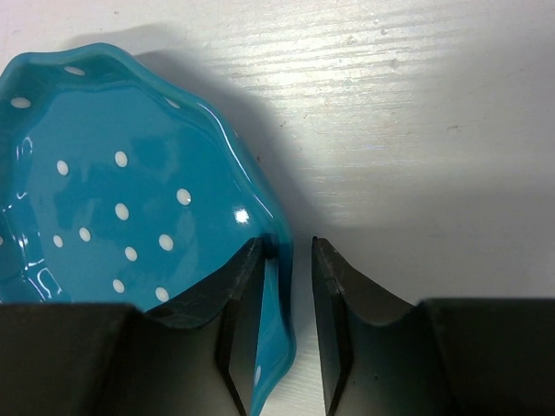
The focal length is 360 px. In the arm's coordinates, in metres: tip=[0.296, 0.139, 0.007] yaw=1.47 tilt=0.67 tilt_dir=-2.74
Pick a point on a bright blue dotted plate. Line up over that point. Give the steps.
Bright blue dotted plate: pixel (130, 191)
Going straight down, the gripper lands at: (287, 244)
Gap right in the picture ≈ -0.076 m
Gap up in the picture ≈ 0.017 m
Picture right, in the arm's axes = (cos(yaw), sin(yaw)) = (cos(1.47), sin(1.47)) = (0.101, 0.995)
Picture up, in the arm's axes = (-sin(yaw), cos(yaw)) = (-0.995, 0.101)
Move = gap right × picture right + gap up × picture up = -0.076 × (0.101, 0.995) + 0.017 × (-0.995, 0.101) = (-0.025, -0.074) m
New position = tip + move = (0.296, 0.139) + (-0.025, -0.074) = (0.271, 0.065) m
Distance to move = √((-0.025)² + (-0.074)²) = 0.078 m
Lined up to begin with (within 0.02 m)? 0.078 ≥ 0.02, so no
